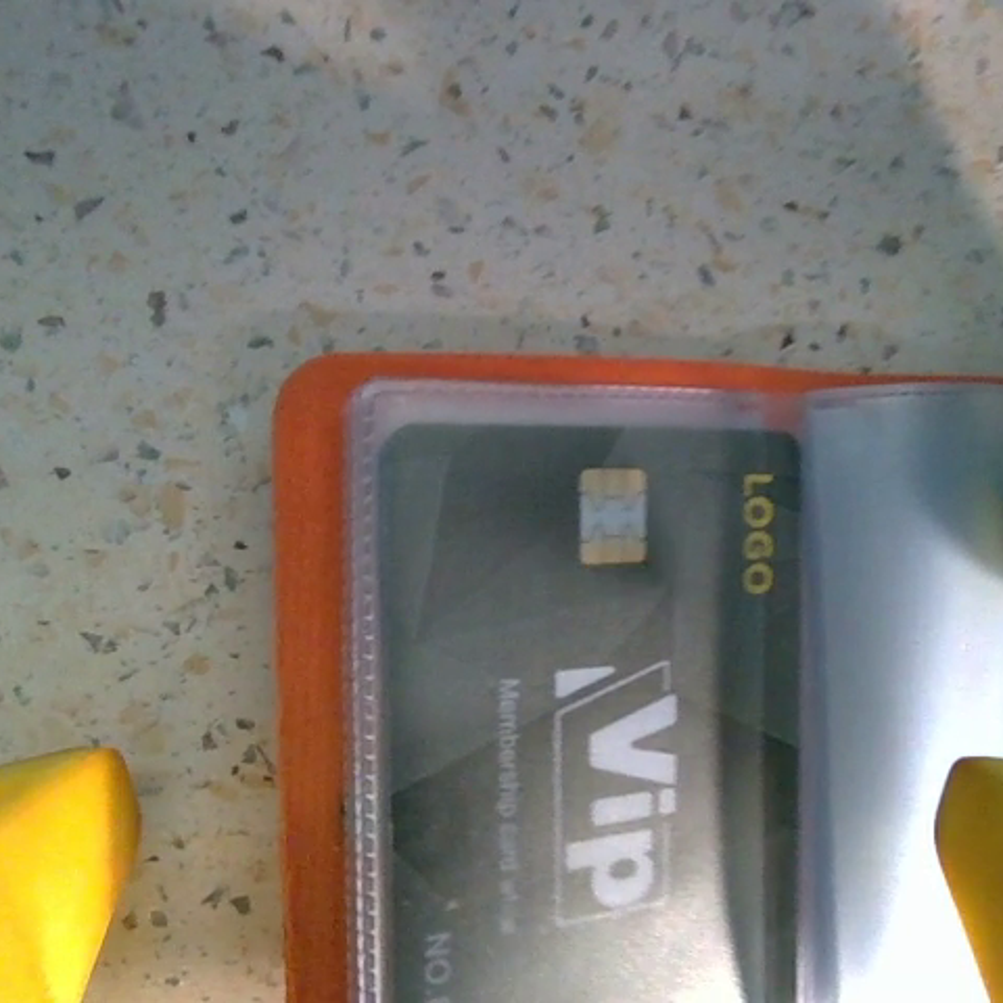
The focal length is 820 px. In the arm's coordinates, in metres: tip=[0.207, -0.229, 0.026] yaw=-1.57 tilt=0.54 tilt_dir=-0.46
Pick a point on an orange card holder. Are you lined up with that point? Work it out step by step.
Orange card holder: at (310, 692)
Going straight down, the gripper lands at: (522, 784)
Error right in the image: about -0.025 m
Error up in the image: about 0.011 m
Image right, in the arm's axes = (cos(yaw), sin(yaw)) = (cos(-1.57), sin(-1.57)) = (0.001, -1.000)
Image up, in the arm's axes = (-sin(yaw), cos(yaw)) = (1.000, 0.001)
Move = error right * image right + error up * image up = -0.025 * (0.001, -1.000) + 0.011 * (1.000, 0.001) = (0.011, 0.025) m
Goal = tip + move = (0.207, -0.229) + (0.011, 0.025) = (0.218, -0.204) m
Distance to move = sqrt(0.011^2 + 0.025^2) = 0.027 m
Lined up (within 0.02 m)? 0.027 >= 0.02, so no
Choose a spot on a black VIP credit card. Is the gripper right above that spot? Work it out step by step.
Black VIP credit card: at (575, 692)
Going straight down, the gripper lands at: (522, 784)
Error right in the image: about 0.007 m
Error up in the image: about 0.011 m
Image right, in the arm's axes = (cos(yaw), sin(yaw)) = (cos(-1.57), sin(-1.57)) = (0.001, -1.000)
Image up, in the arm's axes = (-sin(yaw), cos(yaw)) = (1.000, 0.001)
Move = error right * image right + error up * image up = 0.007 * (0.001, -1.000) + 0.011 * (1.000, 0.001) = (0.011, -0.007) m
Goal = tip + move = (0.207, -0.229) + (0.011, -0.007) = (0.218, -0.236) m
Distance to move = sqrt(0.011^2 + (-0.007)^2) = 0.013 m
Lined up (within 0.02 m)? 0.013 < 0.02, so yes
